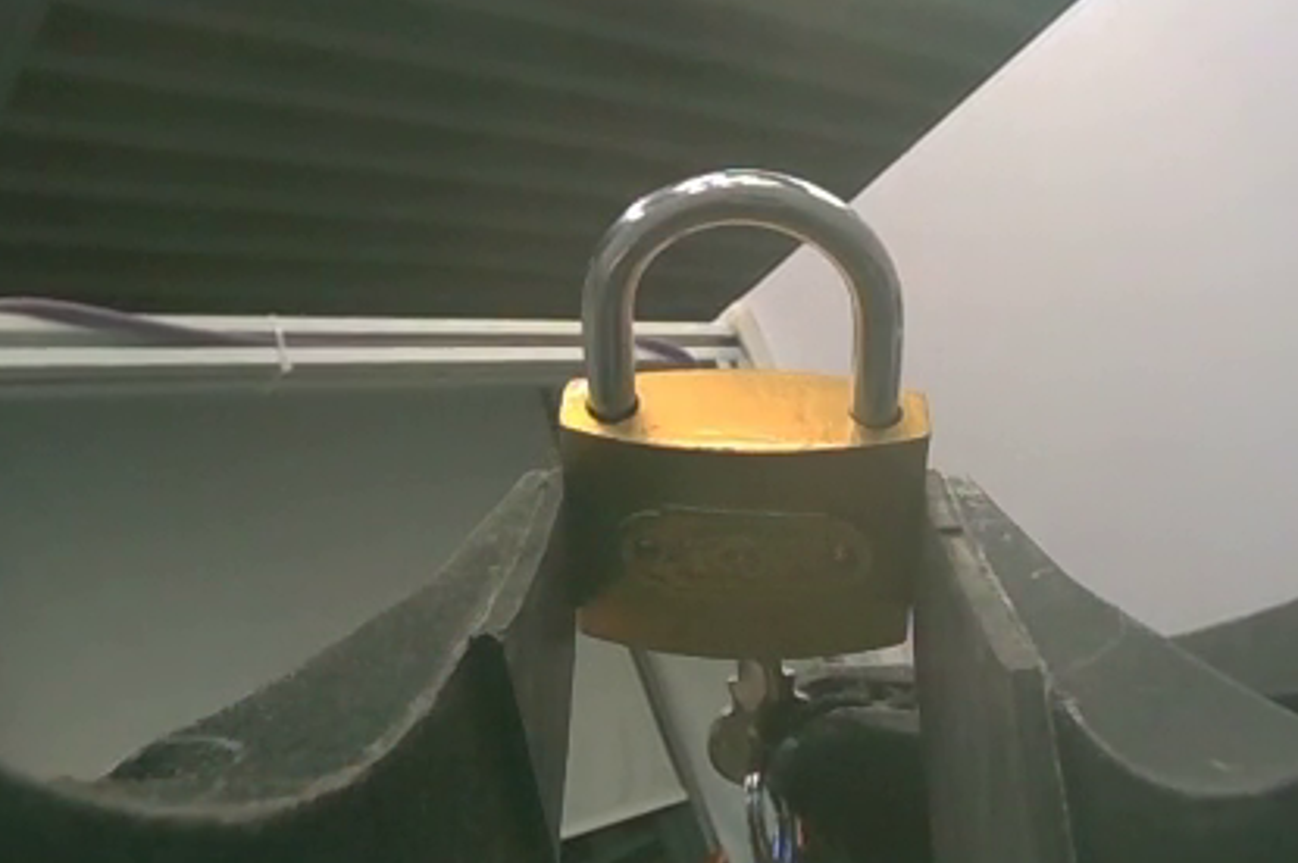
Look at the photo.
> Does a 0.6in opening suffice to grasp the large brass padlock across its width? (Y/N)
N
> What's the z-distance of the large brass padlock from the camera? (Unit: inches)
5.2
